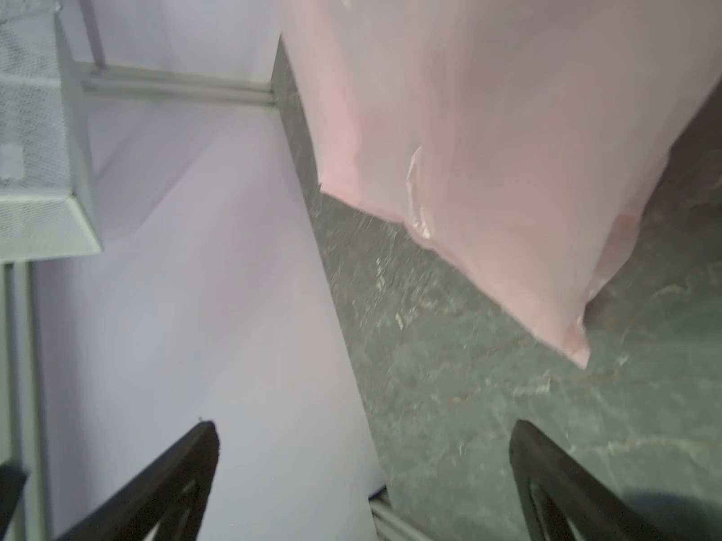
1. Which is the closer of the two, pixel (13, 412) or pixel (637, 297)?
Pixel (637, 297)
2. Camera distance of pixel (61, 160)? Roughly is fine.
308 millimetres
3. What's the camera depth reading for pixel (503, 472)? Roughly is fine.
250 millimetres
